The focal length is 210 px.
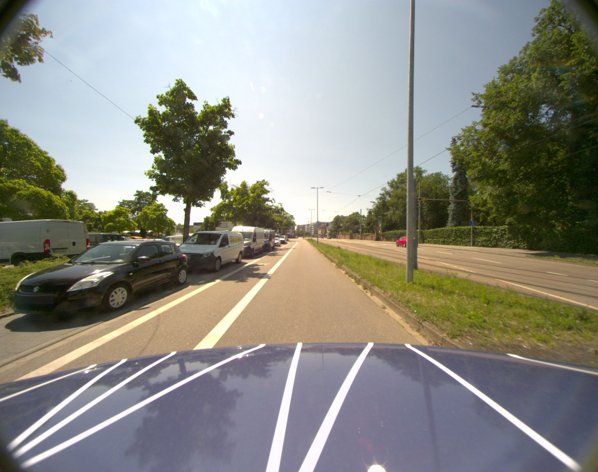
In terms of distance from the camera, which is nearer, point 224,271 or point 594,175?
point 224,271

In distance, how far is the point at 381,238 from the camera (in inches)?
2106

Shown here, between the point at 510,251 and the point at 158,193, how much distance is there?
1126 inches

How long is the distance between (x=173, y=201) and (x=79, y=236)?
16.6ft

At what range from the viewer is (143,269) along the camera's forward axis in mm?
5137

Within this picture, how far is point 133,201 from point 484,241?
2702 inches

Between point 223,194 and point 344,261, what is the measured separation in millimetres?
13838

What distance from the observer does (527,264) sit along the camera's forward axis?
39.6 feet

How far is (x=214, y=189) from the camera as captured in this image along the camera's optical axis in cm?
1210

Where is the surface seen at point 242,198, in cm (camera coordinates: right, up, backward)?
(-589, 412, -2154)

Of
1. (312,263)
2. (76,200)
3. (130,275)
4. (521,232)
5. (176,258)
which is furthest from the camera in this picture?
(76,200)

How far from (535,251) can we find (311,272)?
21469 millimetres

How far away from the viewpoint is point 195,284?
25.5ft

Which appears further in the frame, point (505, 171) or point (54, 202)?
point (54, 202)

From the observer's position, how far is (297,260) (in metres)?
14.7

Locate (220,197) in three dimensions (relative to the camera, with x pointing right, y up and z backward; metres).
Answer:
(-7.42, 3.85, -19.63)

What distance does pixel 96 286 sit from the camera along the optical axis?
4.27 meters

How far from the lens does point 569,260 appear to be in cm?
1240

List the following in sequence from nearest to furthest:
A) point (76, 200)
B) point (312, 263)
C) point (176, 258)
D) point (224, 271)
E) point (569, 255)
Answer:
point (176, 258), point (224, 271), point (312, 263), point (569, 255), point (76, 200)

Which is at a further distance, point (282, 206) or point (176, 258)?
point (282, 206)

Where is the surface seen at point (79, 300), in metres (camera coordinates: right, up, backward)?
(-4.16, -1.17, -3.95)

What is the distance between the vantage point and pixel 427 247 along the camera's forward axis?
2760cm

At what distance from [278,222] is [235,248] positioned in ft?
124
